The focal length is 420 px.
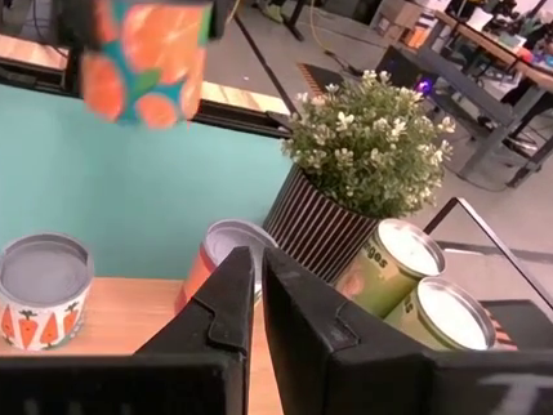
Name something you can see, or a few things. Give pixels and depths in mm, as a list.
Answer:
- orange-printed can (143, 63): 187 mm
- carrot-labelled can (43, 289): 260 mm

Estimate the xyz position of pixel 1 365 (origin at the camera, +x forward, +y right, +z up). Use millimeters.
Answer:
(33, -23, -13)

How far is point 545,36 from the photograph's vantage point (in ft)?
10.88

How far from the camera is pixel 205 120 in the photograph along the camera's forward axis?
2.259 ft

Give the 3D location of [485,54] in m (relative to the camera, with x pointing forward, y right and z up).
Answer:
(3.689, 1.717, 1.272)

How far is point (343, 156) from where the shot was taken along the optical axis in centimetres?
42.3

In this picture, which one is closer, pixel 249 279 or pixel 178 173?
pixel 249 279

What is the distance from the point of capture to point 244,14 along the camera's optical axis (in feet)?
13.51

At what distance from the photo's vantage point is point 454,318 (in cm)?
34.3

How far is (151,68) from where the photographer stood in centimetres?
19.0

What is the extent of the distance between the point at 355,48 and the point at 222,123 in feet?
14.08

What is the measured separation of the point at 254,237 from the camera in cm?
34.3

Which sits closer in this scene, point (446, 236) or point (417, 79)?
point (446, 236)

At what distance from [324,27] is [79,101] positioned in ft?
15.24

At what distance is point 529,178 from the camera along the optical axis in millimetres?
3724

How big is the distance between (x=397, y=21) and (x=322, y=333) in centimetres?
563.4

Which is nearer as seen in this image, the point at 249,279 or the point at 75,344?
the point at 249,279

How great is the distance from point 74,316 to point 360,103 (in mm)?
336
